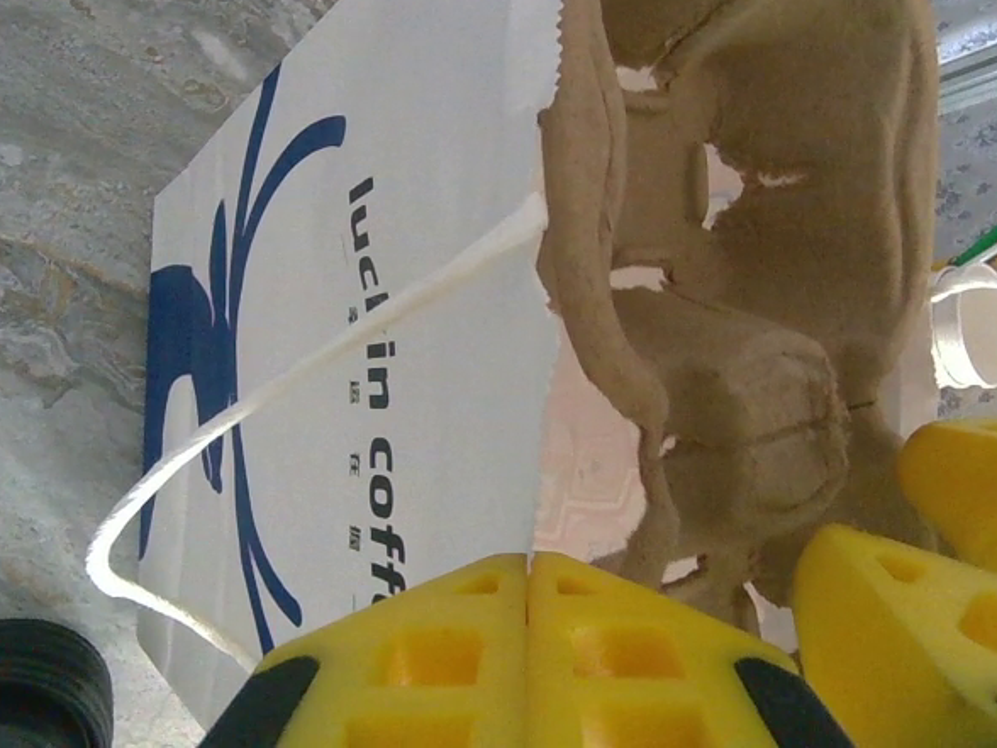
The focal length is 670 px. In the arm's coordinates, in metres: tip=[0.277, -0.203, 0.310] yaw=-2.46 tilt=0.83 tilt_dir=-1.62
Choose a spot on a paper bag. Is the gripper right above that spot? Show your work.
Paper bag: at (384, 146)
Spot straight below the gripper: (419, 558)
Gap right in the image: about -0.008 m
Gap up in the image: about 0.076 m
Image right, in the arm's axes = (cos(yaw), sin(yaw)) = (cos(-2.46), sin(-2.46)) = (-0.777, -0.630)
Image up, in the arm's axes = (-sin(yaw), cos(yaw)) = (0.630, -0.777)
Move = gap right * image right + gap up * image up = -0.008 * (-0.777, -0.630) + 0.076 * (0.630, -0.777) = (0.054, -0.054) m
New position = tip + move = (0.277, -0.203) + (0.054, -0.054) = (0.331, -0.257) m
Distance to move = sqrt(0.054^2 + (-0.054)^2) = 0.076 m
Lined up (within 0.02 m)? 0.076 >= 0.02, so no
